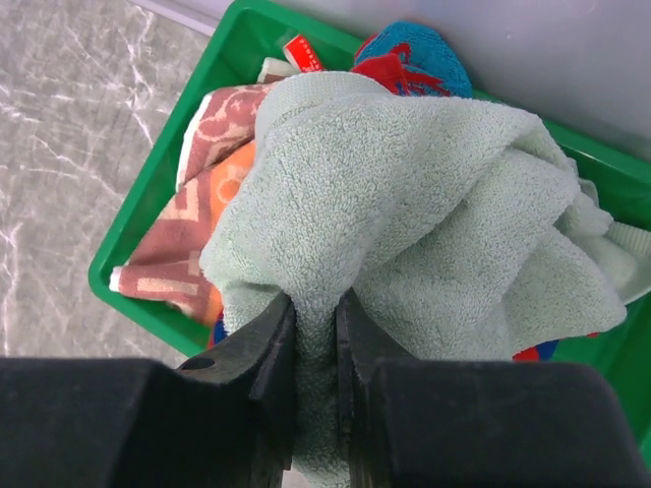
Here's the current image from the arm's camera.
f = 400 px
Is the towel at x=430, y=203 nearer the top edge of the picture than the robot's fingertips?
Yes
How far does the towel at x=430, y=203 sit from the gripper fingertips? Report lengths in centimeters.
Approx. 5.2 cm
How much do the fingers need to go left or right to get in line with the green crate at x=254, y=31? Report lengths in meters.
Left: 0.056 m
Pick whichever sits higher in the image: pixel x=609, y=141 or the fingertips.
Pixel x=609, y=141
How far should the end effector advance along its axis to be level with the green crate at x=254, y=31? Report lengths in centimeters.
Approx. 23.5 cm
